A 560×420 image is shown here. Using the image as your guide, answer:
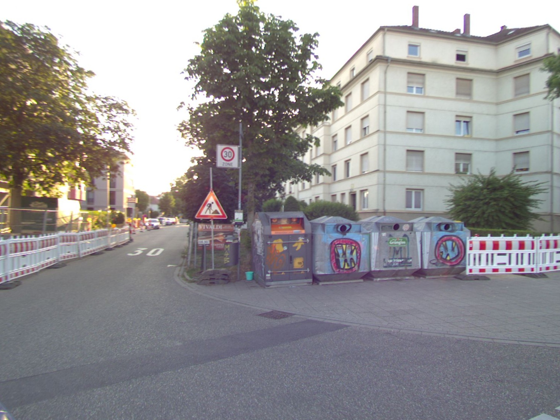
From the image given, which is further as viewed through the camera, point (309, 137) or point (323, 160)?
point (323, 160)

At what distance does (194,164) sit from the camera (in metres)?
20.2

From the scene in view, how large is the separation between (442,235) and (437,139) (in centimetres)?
2245

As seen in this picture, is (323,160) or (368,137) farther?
(323,160)

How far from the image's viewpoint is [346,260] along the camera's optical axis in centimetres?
917

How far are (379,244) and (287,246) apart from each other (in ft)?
7.86

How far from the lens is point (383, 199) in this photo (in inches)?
1133

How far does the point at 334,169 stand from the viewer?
38610mm

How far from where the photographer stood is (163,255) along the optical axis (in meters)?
18.8

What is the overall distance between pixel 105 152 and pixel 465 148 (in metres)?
26.7

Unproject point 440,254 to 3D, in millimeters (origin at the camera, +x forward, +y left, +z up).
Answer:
(9910, -4246, -1150)

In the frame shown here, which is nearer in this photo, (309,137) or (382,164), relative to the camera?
(309,137)

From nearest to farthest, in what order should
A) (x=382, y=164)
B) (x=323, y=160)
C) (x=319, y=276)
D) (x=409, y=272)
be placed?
(x=319, y=276), (x=409, y=272), (x=382, y=164), (x=323, y=160)

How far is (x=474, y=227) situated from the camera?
17950 millimetres

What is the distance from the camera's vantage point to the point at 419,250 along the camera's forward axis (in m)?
9.74

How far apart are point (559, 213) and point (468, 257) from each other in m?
24.9

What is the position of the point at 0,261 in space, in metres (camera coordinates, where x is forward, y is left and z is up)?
(8.80, 6.58, -1.17)

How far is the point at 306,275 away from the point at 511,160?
2835 centimetres

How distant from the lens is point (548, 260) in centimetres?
1049

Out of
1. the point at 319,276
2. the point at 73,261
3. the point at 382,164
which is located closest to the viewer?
the point at 319,276

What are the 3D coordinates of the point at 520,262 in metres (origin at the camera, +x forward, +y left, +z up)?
(12.66, -8.15, -1.74)

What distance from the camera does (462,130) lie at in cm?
3080

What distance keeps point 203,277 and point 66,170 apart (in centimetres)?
1585
